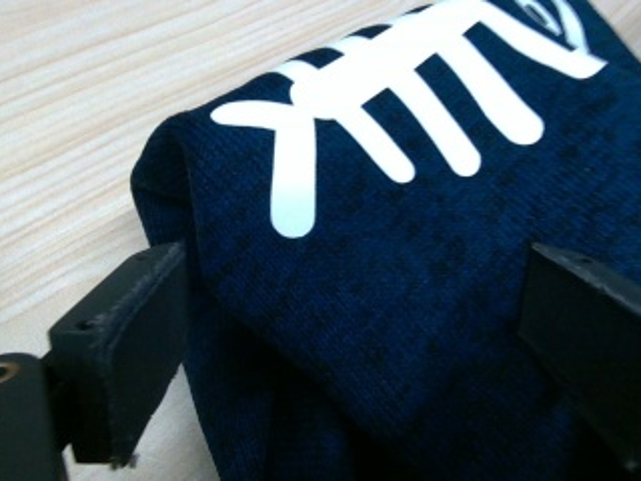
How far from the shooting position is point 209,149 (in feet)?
0.346

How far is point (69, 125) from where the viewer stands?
0.179m

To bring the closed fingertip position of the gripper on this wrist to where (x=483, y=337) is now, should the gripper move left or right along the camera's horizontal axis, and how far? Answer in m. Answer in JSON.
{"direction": "right", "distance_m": 0.029}

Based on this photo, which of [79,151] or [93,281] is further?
[79,151]

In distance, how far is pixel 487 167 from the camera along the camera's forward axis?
127 mm

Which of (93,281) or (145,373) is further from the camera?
(93,281)

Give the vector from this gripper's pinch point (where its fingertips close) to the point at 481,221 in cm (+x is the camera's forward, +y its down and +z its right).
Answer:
(0.3, -1.3, 3.5)

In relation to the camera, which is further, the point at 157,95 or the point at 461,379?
the point at 157,95

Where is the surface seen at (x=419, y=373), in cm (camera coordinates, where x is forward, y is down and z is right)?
(9.7, 3.0, 2.2)

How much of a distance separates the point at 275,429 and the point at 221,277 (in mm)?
37

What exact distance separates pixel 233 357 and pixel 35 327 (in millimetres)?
74

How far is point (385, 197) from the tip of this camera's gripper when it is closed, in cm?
2.1

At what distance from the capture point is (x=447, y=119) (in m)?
0.134

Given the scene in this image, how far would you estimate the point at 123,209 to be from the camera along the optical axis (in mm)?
161

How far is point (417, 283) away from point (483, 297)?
0.017m

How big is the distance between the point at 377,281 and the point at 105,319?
0.059 m

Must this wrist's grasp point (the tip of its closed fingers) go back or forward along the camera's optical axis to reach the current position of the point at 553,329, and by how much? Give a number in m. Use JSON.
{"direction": "back", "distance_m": 0.027}

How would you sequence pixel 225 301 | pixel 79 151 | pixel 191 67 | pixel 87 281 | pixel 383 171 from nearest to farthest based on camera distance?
pixel 225 301 < pixel 383 171 < pixel 87 281 < pixel 79 151 < pixel 191 67

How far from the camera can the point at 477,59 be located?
149mm

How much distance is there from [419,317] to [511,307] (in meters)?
0.024

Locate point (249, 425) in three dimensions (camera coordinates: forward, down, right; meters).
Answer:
(0.102, 0.043, -0.017)

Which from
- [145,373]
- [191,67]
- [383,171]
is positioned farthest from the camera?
[191,67]

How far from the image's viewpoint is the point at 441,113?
0.134m

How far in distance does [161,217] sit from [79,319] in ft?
0.223

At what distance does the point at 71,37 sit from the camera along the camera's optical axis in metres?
0.207

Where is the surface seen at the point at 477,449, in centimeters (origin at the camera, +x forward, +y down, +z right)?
(9.4, 4.6, 3.4)

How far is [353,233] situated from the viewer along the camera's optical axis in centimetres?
10.7
